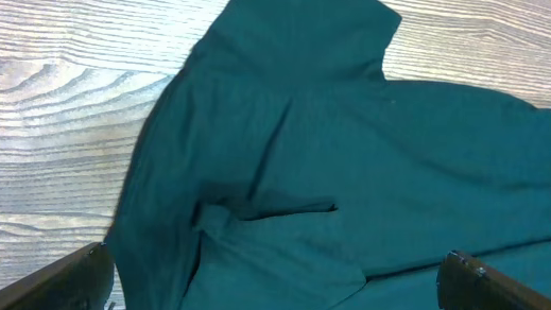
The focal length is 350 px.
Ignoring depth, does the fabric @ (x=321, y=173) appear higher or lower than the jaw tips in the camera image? higher
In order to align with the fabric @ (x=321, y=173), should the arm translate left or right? right
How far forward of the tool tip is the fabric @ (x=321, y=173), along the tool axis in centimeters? 22.3 cm
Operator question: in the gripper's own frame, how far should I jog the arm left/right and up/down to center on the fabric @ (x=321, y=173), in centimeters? 4.3 cm right / 10.7 cm down
